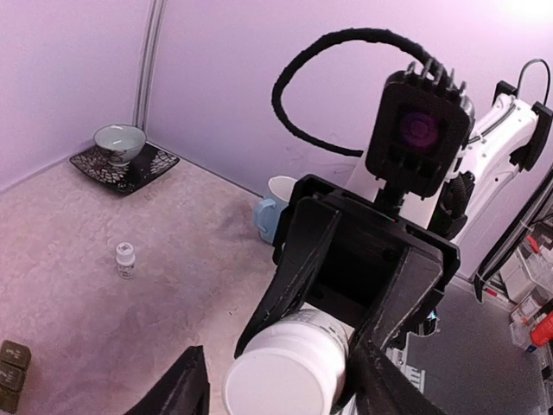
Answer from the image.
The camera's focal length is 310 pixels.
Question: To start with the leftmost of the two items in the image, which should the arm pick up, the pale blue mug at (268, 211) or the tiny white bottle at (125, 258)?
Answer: the tiny white bottle

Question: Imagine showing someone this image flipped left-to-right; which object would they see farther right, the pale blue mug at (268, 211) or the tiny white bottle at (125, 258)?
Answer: the tiny white bottle

